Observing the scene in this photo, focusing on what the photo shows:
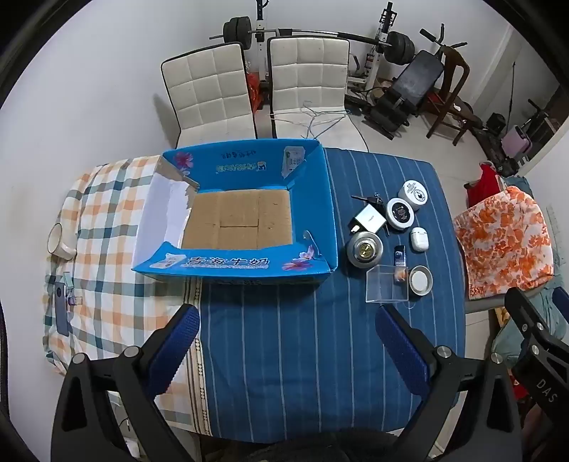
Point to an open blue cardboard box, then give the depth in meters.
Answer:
(320, 199), 0.356 meters

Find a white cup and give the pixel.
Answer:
(59,242)

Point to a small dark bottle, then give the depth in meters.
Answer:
(399, 256), 0.410 meters

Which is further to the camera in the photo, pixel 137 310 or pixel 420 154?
pixel 420 154

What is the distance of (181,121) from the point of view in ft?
3.017

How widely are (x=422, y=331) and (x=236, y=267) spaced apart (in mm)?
395

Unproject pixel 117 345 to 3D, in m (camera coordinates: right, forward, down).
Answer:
(-0.386, 0.341, 0.239)

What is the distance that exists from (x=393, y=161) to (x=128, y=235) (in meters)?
0.702

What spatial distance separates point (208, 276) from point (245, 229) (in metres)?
0.161

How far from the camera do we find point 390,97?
4.166 feet

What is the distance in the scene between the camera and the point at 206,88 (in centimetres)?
80.4

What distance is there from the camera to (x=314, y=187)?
1.235 feet

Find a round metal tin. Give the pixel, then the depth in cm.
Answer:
(365, 251), 36.9 cm

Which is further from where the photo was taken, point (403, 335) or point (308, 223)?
point (308, 223)

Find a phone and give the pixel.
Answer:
(62, 306)

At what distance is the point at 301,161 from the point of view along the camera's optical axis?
41.3 cm

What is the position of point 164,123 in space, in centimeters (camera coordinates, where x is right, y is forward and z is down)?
(-72.4, 100.2, -69.7)

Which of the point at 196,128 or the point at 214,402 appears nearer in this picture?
the point at 214,402

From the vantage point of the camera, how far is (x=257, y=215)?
44.4 centimetres

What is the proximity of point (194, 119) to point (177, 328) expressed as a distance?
3.822ft

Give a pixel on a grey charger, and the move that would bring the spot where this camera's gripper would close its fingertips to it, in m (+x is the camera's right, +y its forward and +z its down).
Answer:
[370,217], offset (0.172, 0.290, -0.084)

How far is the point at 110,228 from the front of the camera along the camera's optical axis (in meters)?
0.434

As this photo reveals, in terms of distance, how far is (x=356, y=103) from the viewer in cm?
150.7
